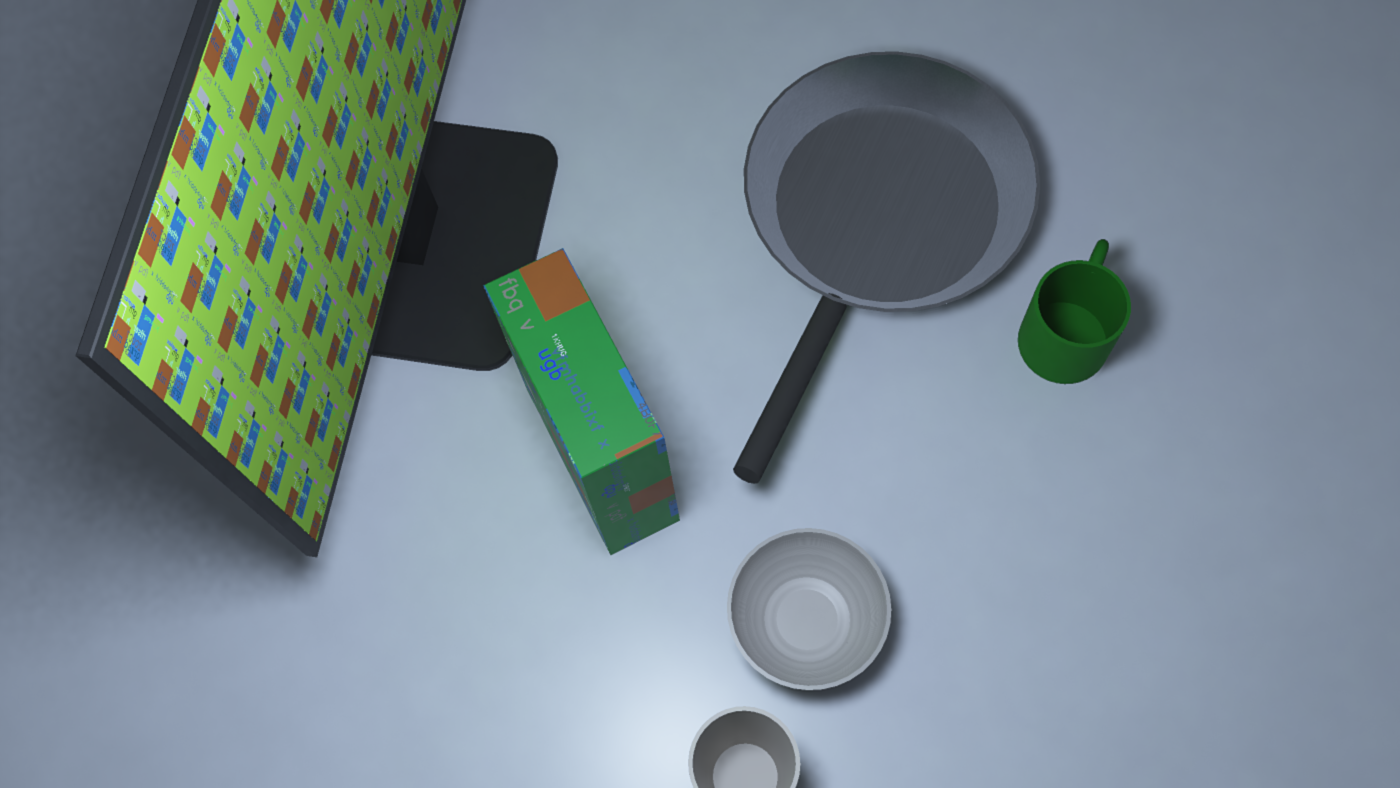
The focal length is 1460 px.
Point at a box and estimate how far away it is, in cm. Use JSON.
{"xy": [586, 400], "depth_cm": 96.3}
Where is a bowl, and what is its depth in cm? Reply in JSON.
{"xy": [809, 609], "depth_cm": 110.7}
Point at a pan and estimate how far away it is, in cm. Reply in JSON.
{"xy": [882, 199], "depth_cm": 122.7}
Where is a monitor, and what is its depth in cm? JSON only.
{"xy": [307, 239], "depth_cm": 92.7}
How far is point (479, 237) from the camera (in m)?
1.223
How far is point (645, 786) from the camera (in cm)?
106.9
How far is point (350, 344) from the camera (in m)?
1.036
